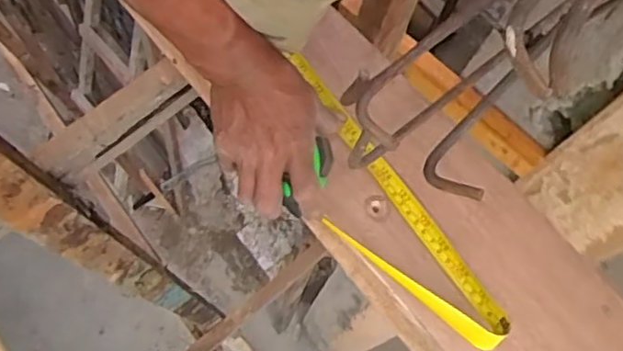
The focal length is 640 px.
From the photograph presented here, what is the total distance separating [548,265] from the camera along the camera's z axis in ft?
1.88

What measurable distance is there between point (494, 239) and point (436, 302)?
85 mm

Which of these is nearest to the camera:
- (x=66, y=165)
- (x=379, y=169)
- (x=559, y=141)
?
(x=379, y=169)

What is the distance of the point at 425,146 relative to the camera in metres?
0.58

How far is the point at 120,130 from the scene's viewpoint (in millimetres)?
655

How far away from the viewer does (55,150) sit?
61.8 cm

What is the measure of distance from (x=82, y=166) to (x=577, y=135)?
650 millimetres

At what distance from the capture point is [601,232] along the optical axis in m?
1.01

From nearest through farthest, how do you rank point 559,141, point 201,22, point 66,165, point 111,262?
point 201,22, point 66,165, point 111,262, point 559,141

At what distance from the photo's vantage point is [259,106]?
0.49 metres

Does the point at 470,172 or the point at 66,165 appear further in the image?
the point at 66,165

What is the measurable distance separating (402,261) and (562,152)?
19.60 inches

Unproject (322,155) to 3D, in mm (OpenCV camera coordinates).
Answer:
(9, -16, 526)

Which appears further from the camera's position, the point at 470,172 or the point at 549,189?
the point at 549,189

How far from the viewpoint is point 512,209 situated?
584 millimetres

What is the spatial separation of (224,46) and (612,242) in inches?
30.27

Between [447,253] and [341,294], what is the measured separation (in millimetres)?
2107

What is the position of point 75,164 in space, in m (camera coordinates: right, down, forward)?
(-0.242, -0.010, 0.638)

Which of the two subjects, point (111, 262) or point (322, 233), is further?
point (111, 262)

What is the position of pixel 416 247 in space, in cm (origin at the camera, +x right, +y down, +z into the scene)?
(8.6, 5.9, 55.1)

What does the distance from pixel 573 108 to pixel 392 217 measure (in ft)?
1.56

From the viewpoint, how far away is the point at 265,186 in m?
0.51

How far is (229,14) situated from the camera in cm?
45.1
